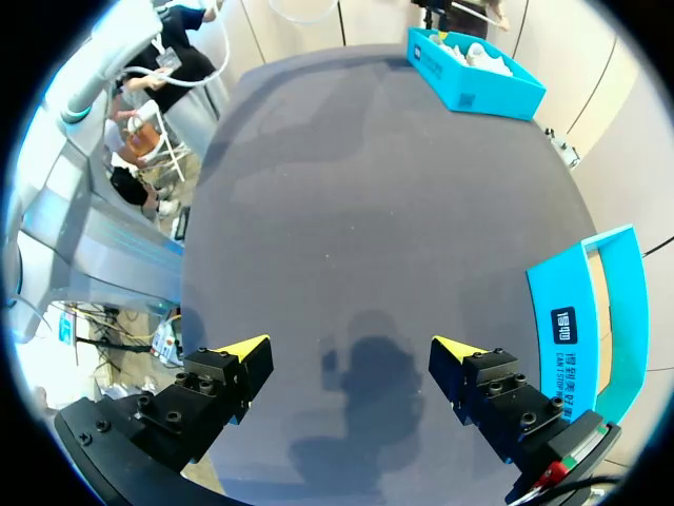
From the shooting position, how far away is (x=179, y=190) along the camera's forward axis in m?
1.485

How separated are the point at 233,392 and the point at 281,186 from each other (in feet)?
1.264

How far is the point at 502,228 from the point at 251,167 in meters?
0.514

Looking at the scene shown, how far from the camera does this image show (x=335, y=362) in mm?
293

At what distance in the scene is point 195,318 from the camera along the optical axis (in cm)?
33.0

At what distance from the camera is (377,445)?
0.246 meters

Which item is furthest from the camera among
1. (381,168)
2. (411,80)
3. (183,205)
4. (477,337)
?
(183,205)

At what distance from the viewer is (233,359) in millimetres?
71

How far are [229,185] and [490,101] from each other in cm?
65.8

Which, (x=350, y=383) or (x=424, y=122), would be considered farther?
(x=424, y=122)

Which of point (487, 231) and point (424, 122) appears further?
point (424, 122)

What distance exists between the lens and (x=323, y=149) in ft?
1.332

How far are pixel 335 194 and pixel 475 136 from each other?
351mm

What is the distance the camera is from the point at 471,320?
0.945 ft

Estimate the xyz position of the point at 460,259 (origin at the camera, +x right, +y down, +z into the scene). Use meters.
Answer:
(0.171, 0.001, 0.316)

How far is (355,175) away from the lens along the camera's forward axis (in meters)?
0.378

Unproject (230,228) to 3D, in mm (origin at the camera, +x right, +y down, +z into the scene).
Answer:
(-231, -60, 376)

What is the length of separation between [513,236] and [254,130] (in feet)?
2.052

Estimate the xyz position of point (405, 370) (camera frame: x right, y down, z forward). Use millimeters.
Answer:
(78, 157, 279)

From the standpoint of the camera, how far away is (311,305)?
320 mm

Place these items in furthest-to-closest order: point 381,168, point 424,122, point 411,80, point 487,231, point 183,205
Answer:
point 183,205 → point 411,80 → point 424,122 → point 381,168 → point 487,231

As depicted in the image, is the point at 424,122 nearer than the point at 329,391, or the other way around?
the point at 329,391

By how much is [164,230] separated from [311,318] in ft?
6.180
